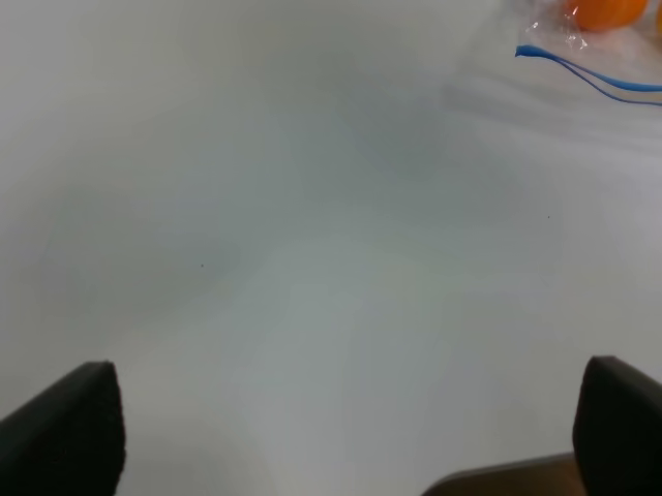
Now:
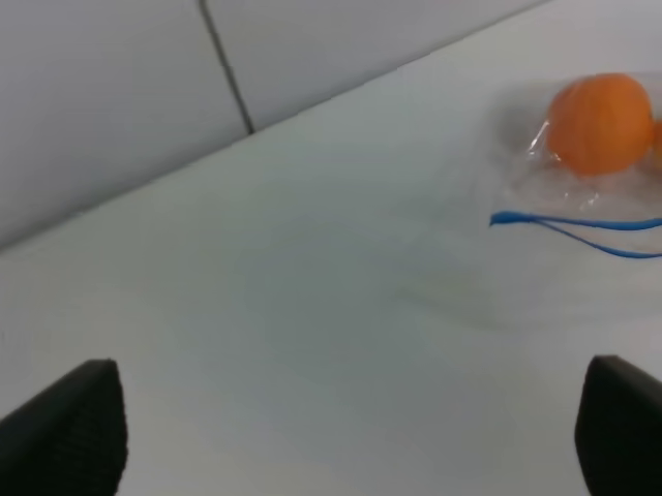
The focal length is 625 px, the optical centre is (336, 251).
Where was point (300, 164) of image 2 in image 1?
out of view
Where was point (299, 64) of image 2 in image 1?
out of view
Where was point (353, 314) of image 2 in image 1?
[311, 61]
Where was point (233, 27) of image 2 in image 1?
out of view
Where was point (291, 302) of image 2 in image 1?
[263, 42]
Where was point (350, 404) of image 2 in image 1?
[288, 112]
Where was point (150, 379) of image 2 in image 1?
[130, 61]
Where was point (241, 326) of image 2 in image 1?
[217, 46]
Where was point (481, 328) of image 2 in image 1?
[410, 91]
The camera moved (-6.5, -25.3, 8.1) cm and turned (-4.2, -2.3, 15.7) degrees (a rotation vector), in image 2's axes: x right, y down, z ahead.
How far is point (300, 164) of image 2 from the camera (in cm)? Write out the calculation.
In image 1: out of view, so can't triangulate
Depth ≈ 56.3 cm
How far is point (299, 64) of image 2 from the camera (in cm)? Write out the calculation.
In image 1: out of view, so can't triangulate
Depth ≈ 60.5 cm
